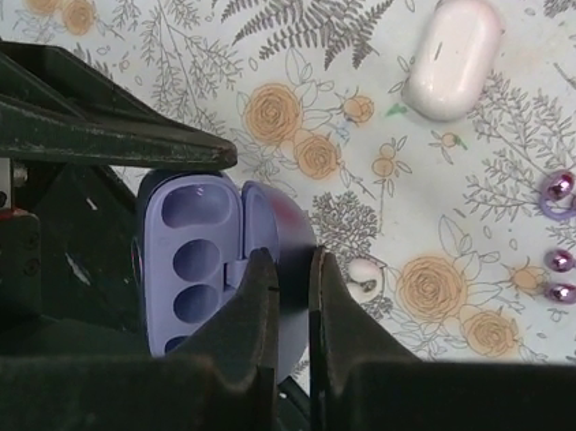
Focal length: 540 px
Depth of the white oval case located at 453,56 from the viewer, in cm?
28.0 cm
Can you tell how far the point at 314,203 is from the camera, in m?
0.341 m
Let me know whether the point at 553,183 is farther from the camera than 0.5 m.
Nope
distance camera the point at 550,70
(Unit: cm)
28.5 cm
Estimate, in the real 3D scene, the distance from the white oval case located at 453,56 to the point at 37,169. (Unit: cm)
32.0 cm
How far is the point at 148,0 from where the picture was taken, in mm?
375 mm
